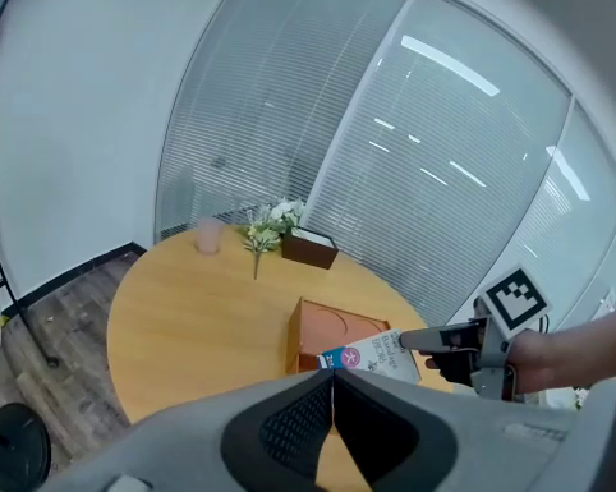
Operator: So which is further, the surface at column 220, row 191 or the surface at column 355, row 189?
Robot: surface at column 220, row 191
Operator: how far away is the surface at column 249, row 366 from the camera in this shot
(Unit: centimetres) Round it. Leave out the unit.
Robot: 31
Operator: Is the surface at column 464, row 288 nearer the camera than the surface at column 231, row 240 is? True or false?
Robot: false
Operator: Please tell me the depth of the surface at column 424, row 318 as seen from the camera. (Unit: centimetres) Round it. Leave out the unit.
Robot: 106
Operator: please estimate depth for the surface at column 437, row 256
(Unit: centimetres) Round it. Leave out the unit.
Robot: 94
